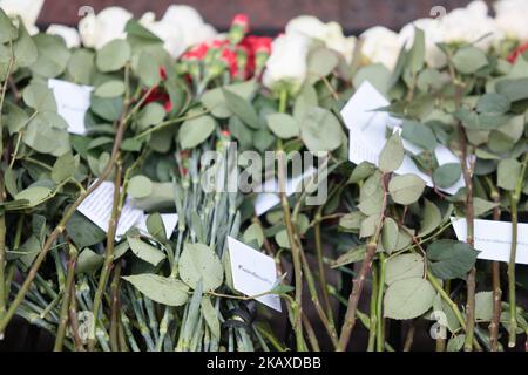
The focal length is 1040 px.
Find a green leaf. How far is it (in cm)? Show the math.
Pixel: (160, 288)
Endpoints: (123, 277), (188, 297)
Span in pixels = sqrt((188 - 123)^2 + (297 - 277)^2) = 68 px
Actual span ≈ 6.7 cm
Distance = focal length * actual span / span in pixels = 1040 * 6.7 / 68 = 102.5 cm
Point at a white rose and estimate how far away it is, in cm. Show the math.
Pixel: (178, 28)
Endpoints: (140, 22), (216, 34)
Span in pixels = sqrt((216 - 140)^2 + (34 - 22)^2) = 77 px
Actual span ≈ 10.1 cm
Distance = focal length * actual span / span in pixels = 1040 * 10.1 / 77 = 136.4 cm
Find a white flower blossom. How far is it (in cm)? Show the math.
Pixel: (66, 34)
Endpoints: (49, 26), (80, 42)
Span in pixels = sqrt((80 - 49)^2 + (42 - 26)^2) = 35 px
Actual span ≈ 4.4 cm
Distance = focal length * actual span / span in pixels = 1040 * 4.4 / 35 = 130.7 cm
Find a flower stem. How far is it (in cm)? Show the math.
Pixel: (295, 256)
Endpoints: (281, 150), (302, 349)
Span in pixels = sqrt((302 - 281)^2 + (349 - 150)^2) = 200 px
Actual span ≈ 20.5 cm
Distance = focal length * actual span / span in pixels = 1040 * 20.5 / 200 = 106.6 cm
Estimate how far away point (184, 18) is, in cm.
137.4
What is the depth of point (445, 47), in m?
1.284
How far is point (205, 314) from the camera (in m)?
1.029
